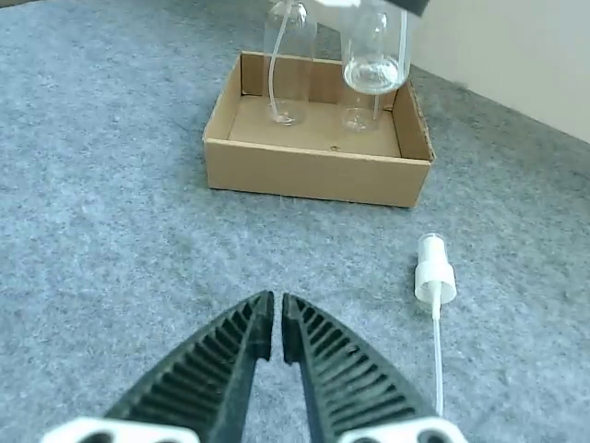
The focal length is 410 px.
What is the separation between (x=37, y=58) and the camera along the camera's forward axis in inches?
16.54

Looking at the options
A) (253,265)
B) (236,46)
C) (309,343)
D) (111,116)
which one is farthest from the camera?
(236,46)

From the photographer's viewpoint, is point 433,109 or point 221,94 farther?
point 433,109

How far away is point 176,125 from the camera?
358 mm

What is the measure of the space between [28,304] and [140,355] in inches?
2.78

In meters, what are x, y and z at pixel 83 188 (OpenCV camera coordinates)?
(-0.155, -0.023, 0.289)

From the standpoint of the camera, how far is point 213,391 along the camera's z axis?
0.288ft

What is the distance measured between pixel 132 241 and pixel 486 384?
8.57 inches

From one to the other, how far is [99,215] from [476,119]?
13.80 inches

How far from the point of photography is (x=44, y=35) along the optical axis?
1.510ft

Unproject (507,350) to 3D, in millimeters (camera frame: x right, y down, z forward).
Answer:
(110, 70, 229)

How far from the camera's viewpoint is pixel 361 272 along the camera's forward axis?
260mm

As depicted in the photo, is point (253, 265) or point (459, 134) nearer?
point (253, 265)

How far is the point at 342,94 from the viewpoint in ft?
1.230

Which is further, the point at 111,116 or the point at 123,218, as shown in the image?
the point at 111,116

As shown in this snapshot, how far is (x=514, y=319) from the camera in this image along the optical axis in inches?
9.62

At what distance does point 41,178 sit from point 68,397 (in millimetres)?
169

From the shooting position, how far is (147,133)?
346mm

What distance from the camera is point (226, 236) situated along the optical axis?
270mm

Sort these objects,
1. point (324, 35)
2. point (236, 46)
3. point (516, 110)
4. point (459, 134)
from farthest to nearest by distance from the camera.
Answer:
point (324, 35) > point (236, 46) > point (516, 110) > point (459, 134)

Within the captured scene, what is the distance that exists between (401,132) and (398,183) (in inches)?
3.51

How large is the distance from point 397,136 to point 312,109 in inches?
3.40

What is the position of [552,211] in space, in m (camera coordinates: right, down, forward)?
(0.190, -0.008, 0.321)
